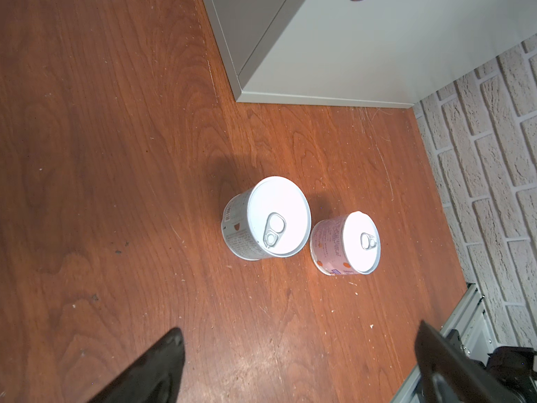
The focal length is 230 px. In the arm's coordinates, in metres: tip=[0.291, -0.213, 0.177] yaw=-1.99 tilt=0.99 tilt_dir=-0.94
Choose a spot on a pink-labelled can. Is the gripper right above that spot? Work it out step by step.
Pink-labelled can: at (345, 248)
Where the gripper would land: (191, 313)
Offset right in the image ~ 0.150 m
Offset up in the image ~ 0.062 m
Image right, in the arm's axes = (cos(yaw), sin(yaw)) = (cos(-1.99), sin(-1.99)) = (-0.407, -0.913)
Image up, in the arm's axes = (-sin(yaw), cos(yaw)) = (0.913, -0.407)
Move = offset right * image right + offset up * image up = 0.150 * (-0.407, -0.913) + 0.062 * (0.913, -0.407) = (-0.004, -0.162) m
Target = tip + move = (0.291, -0.213) + (-0.004, -0.162) = (0.287, -0.375) m
Distance to move = sqrt((-0.004)**2 + (-0.162)**2) = 0.162 m
Lined up (within 0.02 m)? 0.162 >= 0.02, so no
